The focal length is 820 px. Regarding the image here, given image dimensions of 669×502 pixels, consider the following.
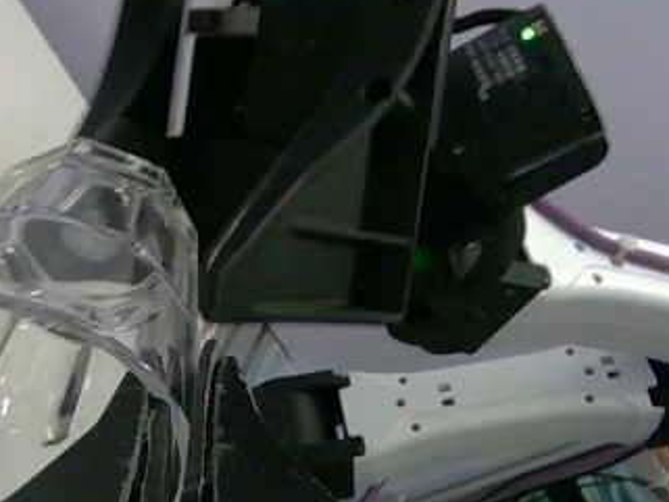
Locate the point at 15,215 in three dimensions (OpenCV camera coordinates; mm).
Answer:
(-51, -6, 125)

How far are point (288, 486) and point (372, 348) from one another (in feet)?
2.585

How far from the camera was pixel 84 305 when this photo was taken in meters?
0.113

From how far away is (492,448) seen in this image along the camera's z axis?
52.9 centimetres

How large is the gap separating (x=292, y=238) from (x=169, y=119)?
7.7 cm

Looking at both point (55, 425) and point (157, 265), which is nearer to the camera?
point (157, 265)

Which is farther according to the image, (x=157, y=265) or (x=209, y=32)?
(x=209, y=32)

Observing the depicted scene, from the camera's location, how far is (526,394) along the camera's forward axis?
52.9cm

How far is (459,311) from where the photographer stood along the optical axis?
367 millimetres

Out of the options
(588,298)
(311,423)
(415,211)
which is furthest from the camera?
(311,423)

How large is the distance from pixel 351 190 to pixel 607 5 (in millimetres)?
581

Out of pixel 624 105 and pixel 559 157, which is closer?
pixel 559 157

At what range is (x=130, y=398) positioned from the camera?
4.30 inches

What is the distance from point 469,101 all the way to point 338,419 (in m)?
0.273

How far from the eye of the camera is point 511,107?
310 millimetres

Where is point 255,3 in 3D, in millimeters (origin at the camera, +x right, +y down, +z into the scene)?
(-26, -81, 267)

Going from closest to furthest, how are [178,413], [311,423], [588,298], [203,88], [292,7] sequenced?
[178,413] → [292,7] → [203,88] → [588,298] → [311,423]

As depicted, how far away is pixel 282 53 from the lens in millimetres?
253

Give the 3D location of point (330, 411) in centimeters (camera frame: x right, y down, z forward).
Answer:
(-0.4, 10.4, 53.0)

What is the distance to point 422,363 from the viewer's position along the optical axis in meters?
0.859

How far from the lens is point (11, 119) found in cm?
62.3

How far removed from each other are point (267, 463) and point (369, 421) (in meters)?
0.443

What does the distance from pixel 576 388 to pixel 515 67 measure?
0.282 metres
